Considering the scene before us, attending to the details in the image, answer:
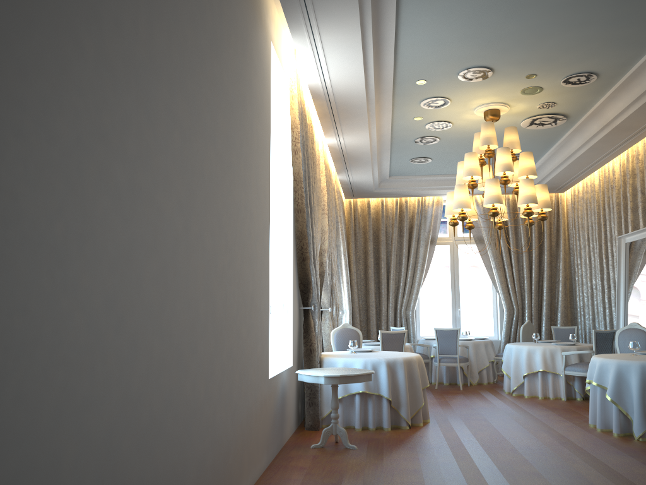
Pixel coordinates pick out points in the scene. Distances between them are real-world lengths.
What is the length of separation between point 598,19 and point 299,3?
312 cm

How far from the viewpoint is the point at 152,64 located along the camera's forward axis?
8.65ft

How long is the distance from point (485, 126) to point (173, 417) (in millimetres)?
6364

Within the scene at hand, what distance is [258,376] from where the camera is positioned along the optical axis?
475 cm

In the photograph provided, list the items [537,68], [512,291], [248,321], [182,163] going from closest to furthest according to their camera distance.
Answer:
1. [182,163]
2. [248,321]
3. [537,68]
4. [512,291]

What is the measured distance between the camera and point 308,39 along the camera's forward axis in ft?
18.2

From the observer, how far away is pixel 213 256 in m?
3.54

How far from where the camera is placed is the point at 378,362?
6.72 m

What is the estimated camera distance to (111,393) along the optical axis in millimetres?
2181

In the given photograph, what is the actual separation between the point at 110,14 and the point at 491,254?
11.4 metres

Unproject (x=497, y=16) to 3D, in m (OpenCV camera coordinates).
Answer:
(1.75, -2.27, 5.63)

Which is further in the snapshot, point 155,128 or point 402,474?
point 402,474

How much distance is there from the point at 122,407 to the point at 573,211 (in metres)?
12.0

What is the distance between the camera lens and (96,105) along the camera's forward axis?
2107 mm

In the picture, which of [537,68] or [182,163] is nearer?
[182,163]

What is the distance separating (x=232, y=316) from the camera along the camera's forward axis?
155 inches

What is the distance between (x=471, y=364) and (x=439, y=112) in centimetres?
509

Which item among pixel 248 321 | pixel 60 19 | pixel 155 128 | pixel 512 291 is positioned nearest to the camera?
pixel 60 19

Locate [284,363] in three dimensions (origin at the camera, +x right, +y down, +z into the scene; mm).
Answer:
(-444, 1407, 6515)

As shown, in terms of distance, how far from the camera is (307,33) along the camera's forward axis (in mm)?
5413

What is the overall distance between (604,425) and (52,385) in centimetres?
645

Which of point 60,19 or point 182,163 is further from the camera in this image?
point 182,163

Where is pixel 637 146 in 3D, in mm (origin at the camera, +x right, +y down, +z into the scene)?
(5161, -1568, 9181)
